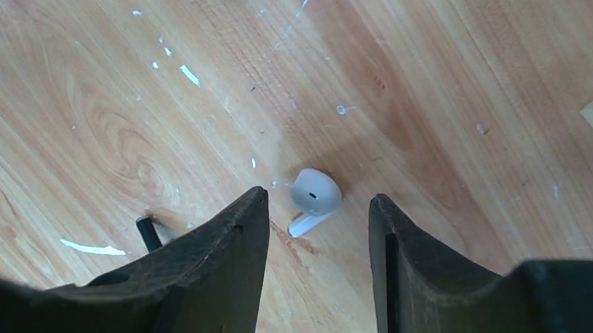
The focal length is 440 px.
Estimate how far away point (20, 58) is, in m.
0.163
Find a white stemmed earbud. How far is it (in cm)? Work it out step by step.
Position in the image: (316, 195)
Endpoints: (294, 202), (340, 204)
Span in the image = √((340 − 294)² + (204 − 202)²) = 46 px
True span ≈ 1.8 cm
Distance from the camera = focal length × true span ÷ span in the image = 440 × 1.8 ÷ 46 = 17.2 cm
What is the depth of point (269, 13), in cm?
13.6
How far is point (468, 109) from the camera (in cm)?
13.5
